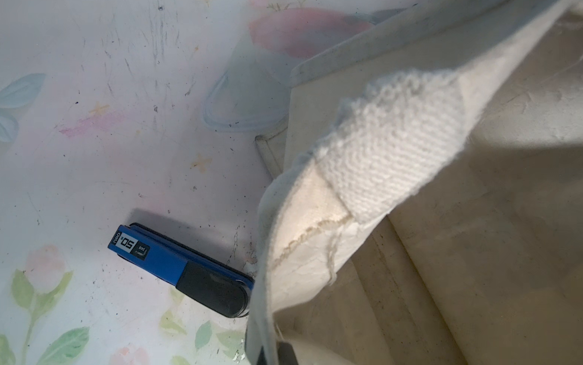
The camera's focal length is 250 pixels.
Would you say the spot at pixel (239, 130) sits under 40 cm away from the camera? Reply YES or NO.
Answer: YES
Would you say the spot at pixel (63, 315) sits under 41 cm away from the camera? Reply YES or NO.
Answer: YES
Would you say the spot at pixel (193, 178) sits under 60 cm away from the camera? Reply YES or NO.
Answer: YES
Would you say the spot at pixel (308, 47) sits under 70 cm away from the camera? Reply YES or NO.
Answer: YES
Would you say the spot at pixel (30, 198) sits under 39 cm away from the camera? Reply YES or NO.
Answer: YES
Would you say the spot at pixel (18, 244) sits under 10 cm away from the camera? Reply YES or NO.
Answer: NO
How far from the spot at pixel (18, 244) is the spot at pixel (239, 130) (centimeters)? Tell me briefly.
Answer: Straight line: 26.0 cm.
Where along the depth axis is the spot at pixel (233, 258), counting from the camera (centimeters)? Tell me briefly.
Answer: Roughly 25.7 cm.
